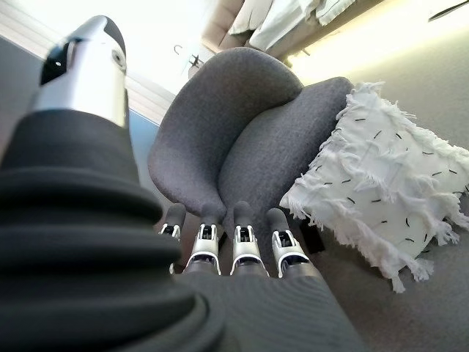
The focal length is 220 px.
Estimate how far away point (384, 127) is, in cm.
58.8
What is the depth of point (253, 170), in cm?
83.6
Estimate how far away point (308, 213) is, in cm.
61.9
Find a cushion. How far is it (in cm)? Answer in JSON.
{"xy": [385, 193], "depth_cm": 55.7}
